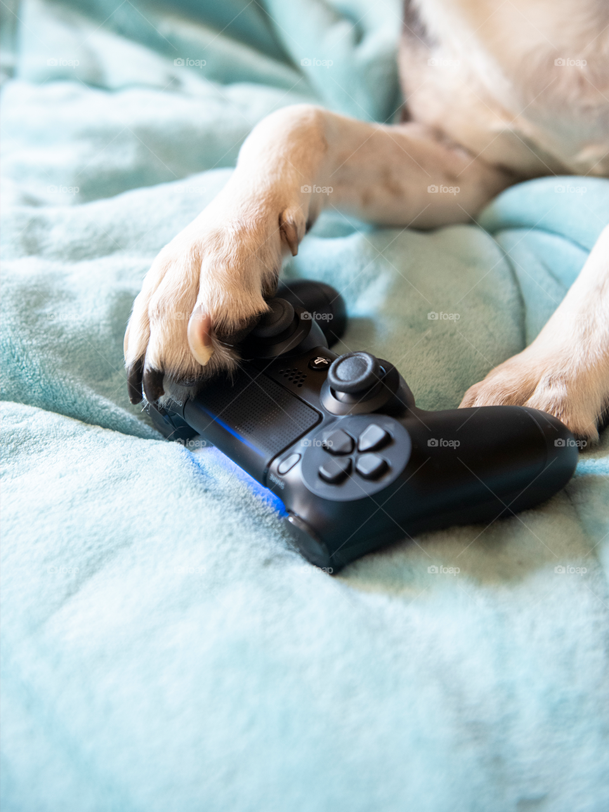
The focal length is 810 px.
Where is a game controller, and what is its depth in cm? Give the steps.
Position in the image: (364, 439)
Endpoints: (150, 403), (552, 495)
Size in pixels = √((552 − 150)² + (495 − 403)²) = 412 px
True size ≈ 13.8 cm
Distance = focal length × true size / size in pixels = 810 × 13.8 / 412 = 27.1 cm
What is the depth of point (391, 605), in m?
0.25
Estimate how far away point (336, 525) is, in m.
0.25
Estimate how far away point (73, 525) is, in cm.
26.4
